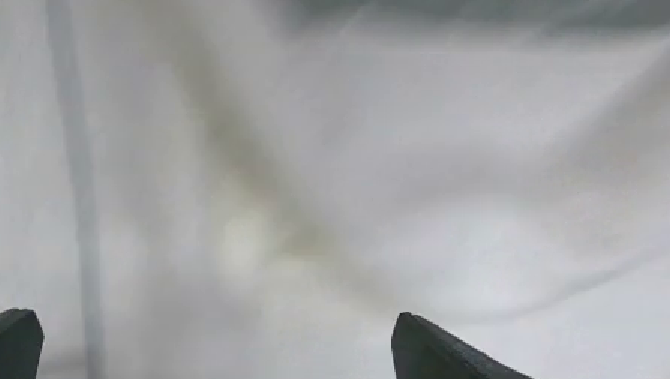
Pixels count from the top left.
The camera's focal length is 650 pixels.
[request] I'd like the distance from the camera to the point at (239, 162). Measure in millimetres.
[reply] 242
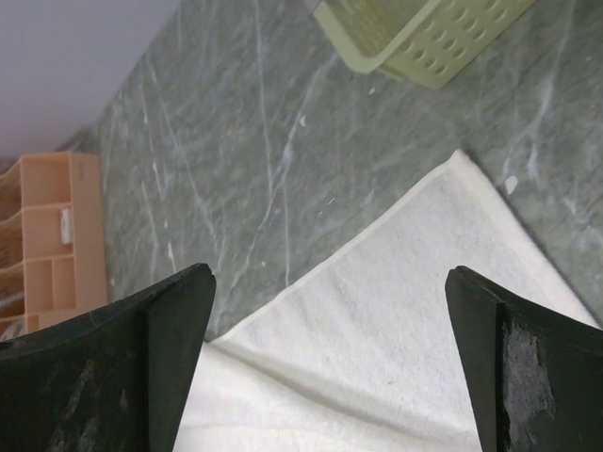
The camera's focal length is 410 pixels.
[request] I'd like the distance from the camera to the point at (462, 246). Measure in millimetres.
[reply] 262
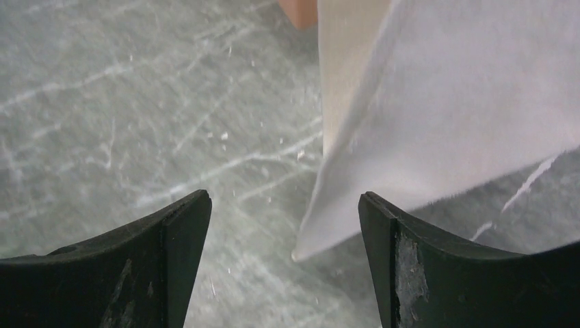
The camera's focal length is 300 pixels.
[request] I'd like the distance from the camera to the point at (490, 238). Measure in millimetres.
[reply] 218
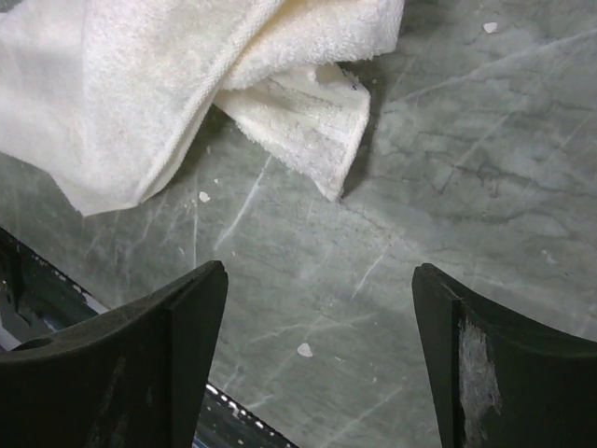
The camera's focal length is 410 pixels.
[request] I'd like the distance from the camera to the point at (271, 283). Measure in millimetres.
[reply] 232
